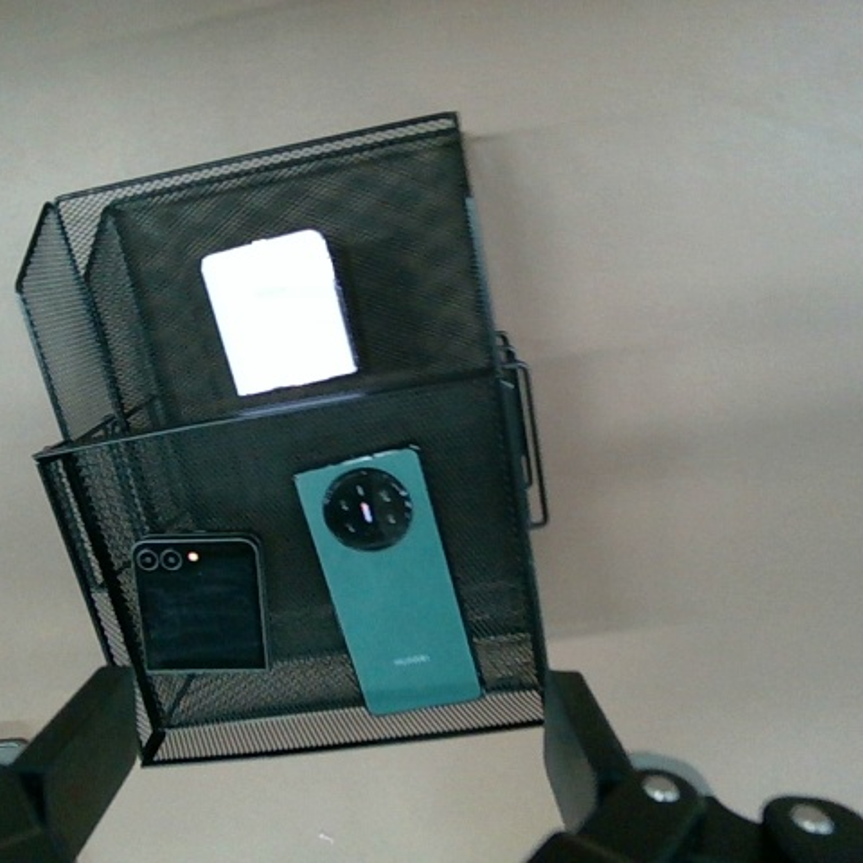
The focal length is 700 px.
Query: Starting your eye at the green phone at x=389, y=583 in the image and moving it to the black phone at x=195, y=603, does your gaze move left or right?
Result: left
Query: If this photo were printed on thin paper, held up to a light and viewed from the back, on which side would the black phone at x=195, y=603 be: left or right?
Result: right
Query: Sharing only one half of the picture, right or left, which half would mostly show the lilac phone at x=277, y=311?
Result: left
